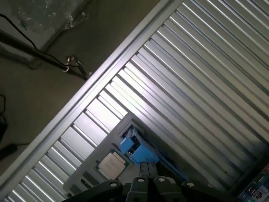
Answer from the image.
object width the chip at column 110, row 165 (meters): 0.047
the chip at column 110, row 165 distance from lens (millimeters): 312
